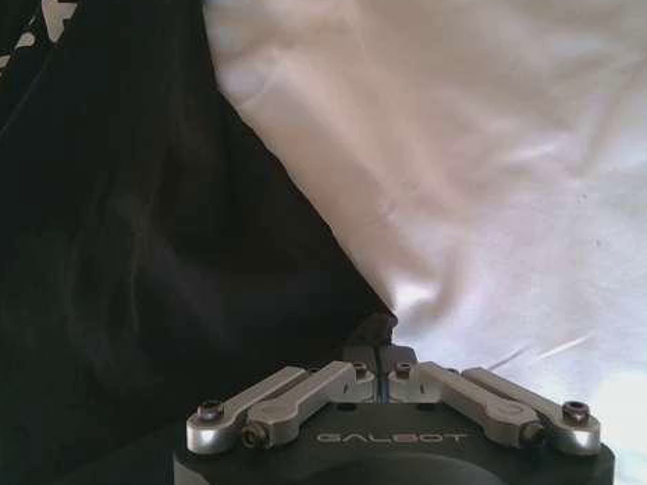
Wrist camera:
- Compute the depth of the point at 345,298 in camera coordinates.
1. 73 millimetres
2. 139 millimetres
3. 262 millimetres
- 3. 262 millimetres
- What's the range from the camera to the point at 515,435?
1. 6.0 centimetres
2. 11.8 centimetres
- 2. 11.8 centimetres
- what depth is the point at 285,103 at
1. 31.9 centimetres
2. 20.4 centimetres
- 1. 31.9 centimetres
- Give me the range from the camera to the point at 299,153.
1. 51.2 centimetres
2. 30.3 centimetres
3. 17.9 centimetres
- 2. 30.3 centimetres
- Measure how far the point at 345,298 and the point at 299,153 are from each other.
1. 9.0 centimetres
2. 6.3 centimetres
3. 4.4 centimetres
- 1. 9.0 centimetres
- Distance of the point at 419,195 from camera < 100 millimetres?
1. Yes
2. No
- 2. No
